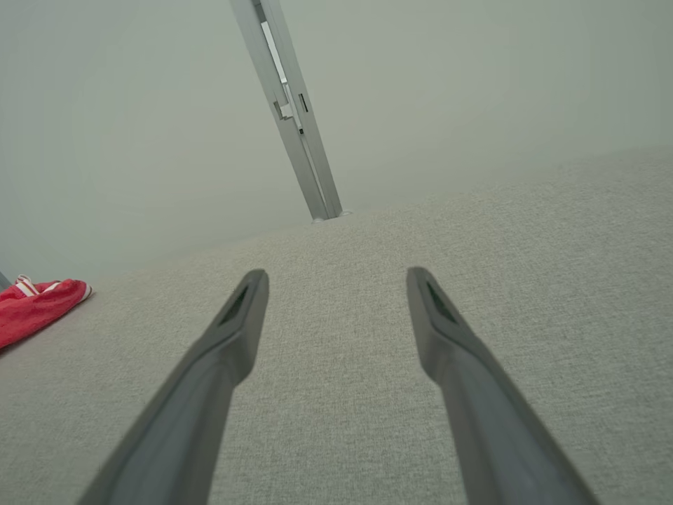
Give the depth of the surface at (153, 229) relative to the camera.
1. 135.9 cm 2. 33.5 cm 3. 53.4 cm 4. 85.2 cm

4

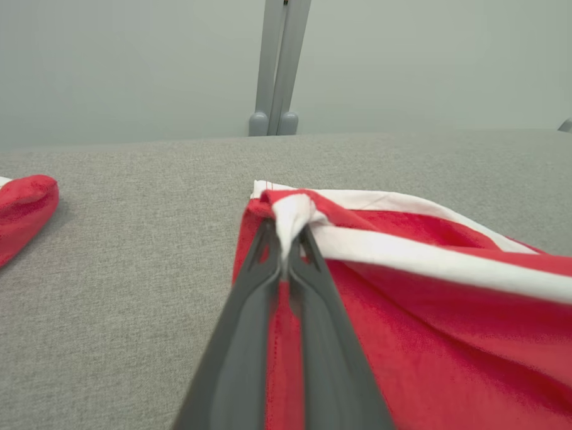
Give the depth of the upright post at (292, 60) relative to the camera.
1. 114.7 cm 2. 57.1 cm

2

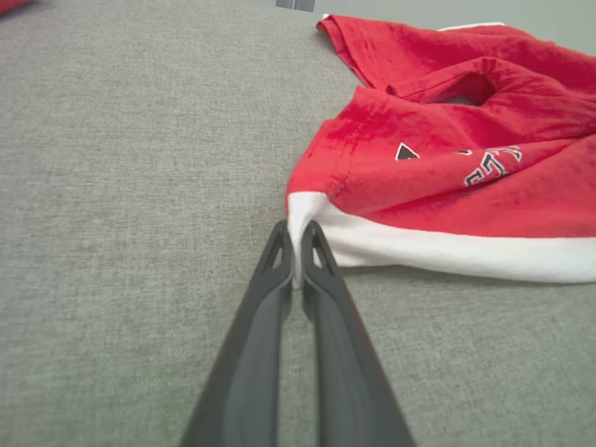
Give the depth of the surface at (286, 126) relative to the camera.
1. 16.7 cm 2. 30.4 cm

1

